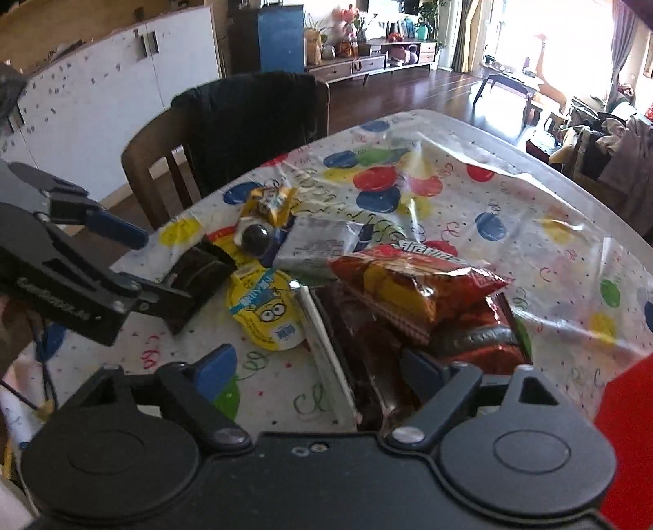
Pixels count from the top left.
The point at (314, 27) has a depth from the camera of 2.05 metres.
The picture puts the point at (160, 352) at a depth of 0.20 metres.
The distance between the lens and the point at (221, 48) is 1.66 metres.
